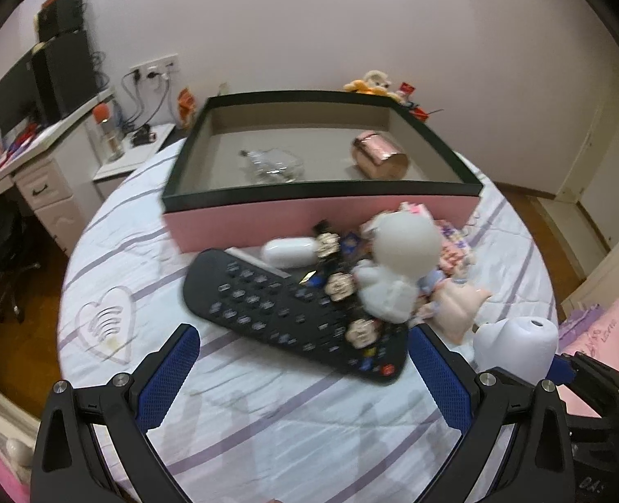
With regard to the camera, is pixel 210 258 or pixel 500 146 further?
pixel 500 146

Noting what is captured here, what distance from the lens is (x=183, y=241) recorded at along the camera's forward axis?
18.5 cm

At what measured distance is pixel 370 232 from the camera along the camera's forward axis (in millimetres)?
189

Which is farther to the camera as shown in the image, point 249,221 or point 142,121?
point 142,121

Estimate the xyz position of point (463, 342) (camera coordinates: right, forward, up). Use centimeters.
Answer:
(11.8, 15.8, -6.9)

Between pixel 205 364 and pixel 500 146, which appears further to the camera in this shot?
pixel 500 146

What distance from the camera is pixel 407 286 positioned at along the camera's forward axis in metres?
0.142

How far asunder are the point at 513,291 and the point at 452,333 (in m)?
0.108

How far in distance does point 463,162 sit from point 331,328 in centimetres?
21.3

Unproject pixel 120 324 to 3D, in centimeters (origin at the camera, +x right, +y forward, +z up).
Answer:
(-14.2, 14.6, -5.5)

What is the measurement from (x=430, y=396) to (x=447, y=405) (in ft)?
0.276

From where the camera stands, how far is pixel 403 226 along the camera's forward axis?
0.471ft

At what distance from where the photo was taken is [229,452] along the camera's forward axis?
106mm

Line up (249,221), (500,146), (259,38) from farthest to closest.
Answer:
(500,146) > (259,38) > (249,221)

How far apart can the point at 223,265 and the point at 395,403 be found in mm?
137

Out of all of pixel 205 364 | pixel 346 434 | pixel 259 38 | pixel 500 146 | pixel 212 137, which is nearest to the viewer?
pixel 346 434

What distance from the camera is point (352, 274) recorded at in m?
0.154

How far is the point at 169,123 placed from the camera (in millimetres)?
971

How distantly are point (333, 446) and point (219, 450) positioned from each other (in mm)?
67

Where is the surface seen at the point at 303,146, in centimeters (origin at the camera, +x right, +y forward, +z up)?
(-0.7, 30.4, 13.4)

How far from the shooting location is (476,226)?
0.239 metres

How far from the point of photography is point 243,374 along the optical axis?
0.457 feet

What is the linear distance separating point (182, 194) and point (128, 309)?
99 millimetres
